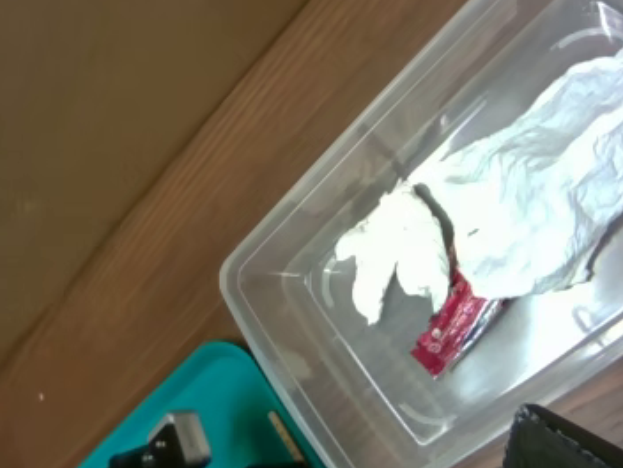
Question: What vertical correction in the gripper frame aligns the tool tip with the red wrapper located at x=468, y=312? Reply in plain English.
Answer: The up/down offset of the red wrapper located at x=468, y=312 from the tool axis, in the tool frame, is 0.137 metres down.

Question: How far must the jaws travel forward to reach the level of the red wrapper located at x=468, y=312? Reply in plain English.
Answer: The approach-axis offset between the TCP and the red wrapper located at x=468, y=312 is 0.245 metres.

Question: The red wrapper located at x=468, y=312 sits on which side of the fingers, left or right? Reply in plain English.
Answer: In the photo, the red wrapper located at x=468, y=312 is found to the right of the gripper.

